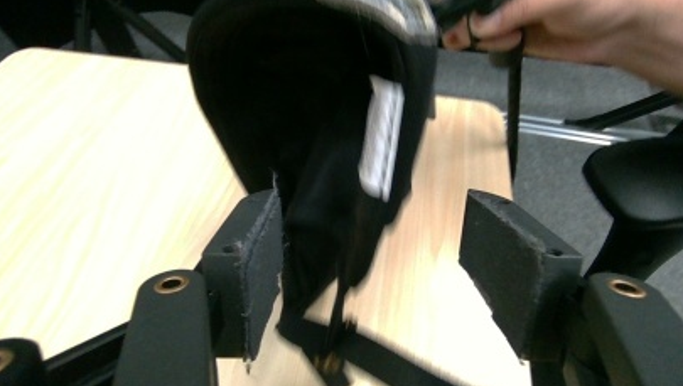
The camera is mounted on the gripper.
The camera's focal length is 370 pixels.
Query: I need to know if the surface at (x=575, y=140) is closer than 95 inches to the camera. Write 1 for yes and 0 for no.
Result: 1
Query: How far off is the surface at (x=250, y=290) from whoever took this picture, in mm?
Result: 74 millimetres
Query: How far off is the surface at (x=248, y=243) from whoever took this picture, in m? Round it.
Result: 0.07 metres
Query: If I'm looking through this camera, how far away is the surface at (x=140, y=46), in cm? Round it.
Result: 136 centimetres
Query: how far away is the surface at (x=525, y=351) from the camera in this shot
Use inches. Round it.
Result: 3 inches
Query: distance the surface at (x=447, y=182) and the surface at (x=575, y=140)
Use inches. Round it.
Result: 50 inches
